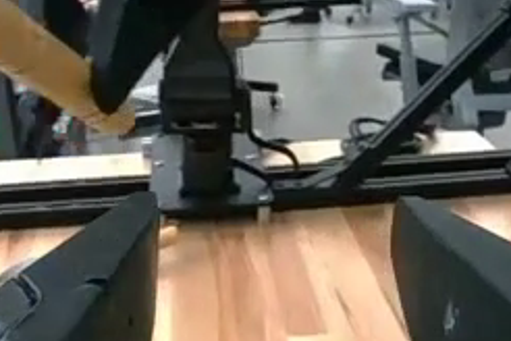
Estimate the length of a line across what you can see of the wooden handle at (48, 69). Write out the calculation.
Physical size: about 1.6 cm
Edge pixels: (36, 90), (64, 44)
Size in the image = sqrt((64 - 36)^2 + (90 - 44)^2) = 54 px
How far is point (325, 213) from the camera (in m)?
0.720
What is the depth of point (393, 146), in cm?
71.6
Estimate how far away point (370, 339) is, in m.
0.517
